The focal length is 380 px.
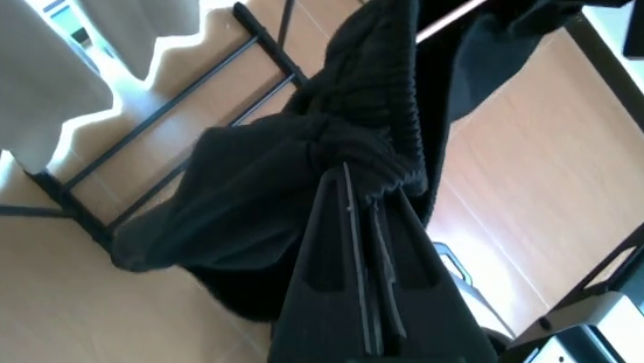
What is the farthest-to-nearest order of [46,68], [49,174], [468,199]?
[468,199]
[49,174]
[46,68]

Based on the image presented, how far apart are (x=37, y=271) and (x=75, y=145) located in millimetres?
366

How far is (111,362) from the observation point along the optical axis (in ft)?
3.518

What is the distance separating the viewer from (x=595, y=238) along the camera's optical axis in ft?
4.627

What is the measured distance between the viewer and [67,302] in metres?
1.069

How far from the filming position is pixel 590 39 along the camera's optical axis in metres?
1.439

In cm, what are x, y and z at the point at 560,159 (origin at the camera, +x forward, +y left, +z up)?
(142.3, -90.8, 8.4)

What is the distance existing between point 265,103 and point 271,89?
50 millimetres

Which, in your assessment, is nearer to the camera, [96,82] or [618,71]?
[96,82]

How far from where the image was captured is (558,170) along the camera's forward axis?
141.6 cm

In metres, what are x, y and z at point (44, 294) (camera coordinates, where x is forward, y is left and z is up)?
(1.059, 0.774, -0.317)

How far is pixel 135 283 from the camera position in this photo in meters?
1.107

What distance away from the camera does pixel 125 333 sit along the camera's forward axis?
42.87 inches

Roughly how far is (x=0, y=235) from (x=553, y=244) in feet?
5.825

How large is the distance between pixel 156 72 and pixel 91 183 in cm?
37.2

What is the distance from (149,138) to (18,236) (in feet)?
1.455

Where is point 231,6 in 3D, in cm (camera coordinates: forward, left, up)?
(119.7, 28.0, 54.3)

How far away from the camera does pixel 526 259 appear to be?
1.354m

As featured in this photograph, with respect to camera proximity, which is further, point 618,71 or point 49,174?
point 618,71

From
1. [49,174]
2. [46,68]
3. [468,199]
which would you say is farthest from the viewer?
[468,199]

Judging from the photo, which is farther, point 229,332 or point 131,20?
point 229,332

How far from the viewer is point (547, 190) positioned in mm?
1399

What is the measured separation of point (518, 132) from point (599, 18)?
511mm
